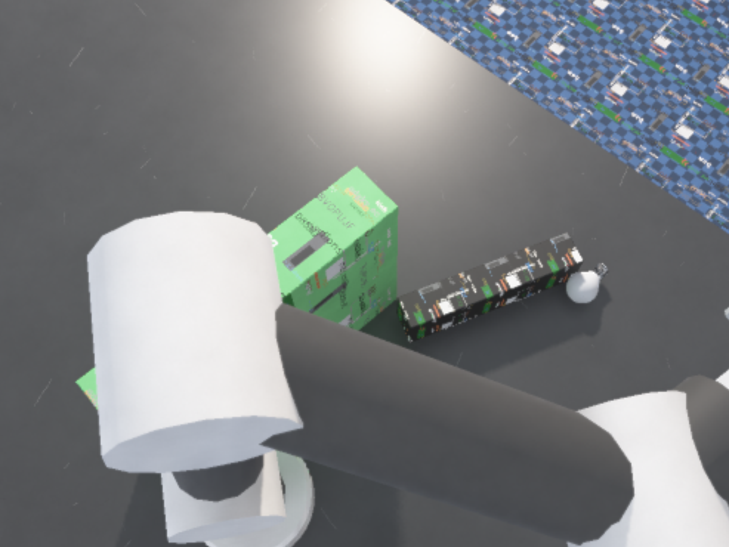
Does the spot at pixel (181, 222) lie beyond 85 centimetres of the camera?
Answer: No.
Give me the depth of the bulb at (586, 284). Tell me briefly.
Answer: Its depth is about 80.9 centimetres.
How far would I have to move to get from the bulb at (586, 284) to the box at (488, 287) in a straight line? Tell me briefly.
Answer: I'd say 10.2 centimetres.
